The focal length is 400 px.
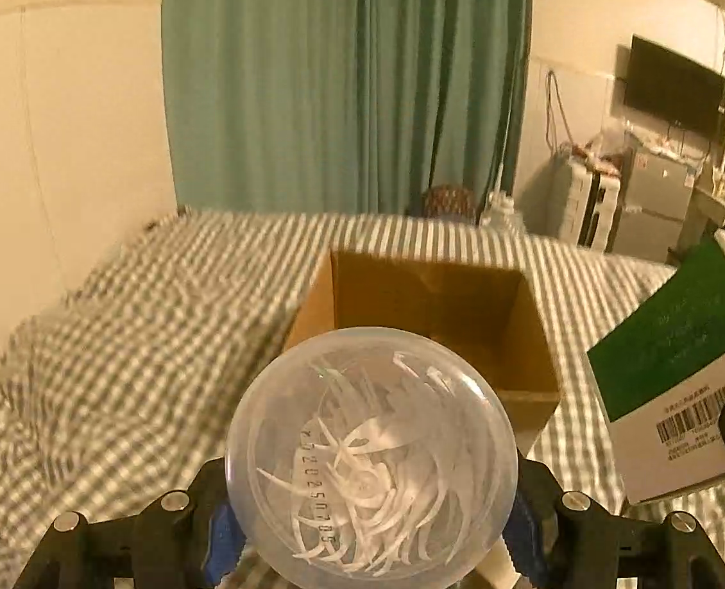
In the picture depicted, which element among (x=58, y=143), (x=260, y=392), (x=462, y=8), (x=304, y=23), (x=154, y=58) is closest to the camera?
(x=260, y=392)

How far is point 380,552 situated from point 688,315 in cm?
12.3

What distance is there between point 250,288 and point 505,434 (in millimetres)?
504

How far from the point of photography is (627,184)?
1.560m

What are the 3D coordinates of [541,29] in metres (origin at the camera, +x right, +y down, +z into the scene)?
(0.950, -1.471, 1.642)

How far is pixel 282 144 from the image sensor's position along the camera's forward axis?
51.82 inches

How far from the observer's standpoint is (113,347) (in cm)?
37.7

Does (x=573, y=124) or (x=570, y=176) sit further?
(x=573, y=124)

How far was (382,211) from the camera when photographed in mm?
2467

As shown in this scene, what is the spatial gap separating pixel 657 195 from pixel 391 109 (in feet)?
5.049

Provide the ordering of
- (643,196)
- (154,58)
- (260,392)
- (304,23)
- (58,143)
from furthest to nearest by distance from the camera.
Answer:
(643,196), (304,23), (154,58), (58,143), (260,392)

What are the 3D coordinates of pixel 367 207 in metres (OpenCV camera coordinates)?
(0.028, -0.541, 2.421)

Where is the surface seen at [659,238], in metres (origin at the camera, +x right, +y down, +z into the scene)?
(1.535, -0.323, 1.615)

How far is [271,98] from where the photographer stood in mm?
1180

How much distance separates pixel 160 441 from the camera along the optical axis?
33.6 centimetres

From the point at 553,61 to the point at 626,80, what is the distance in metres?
0.440

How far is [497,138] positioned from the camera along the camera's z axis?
2.097m

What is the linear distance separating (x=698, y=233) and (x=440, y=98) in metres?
1.685

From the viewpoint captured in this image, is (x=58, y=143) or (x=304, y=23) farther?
(x=304, y=23)

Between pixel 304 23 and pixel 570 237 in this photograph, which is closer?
pixel 304 23

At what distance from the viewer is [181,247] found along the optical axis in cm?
64.4

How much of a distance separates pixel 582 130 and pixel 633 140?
326mm

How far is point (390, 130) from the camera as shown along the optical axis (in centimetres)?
219.0
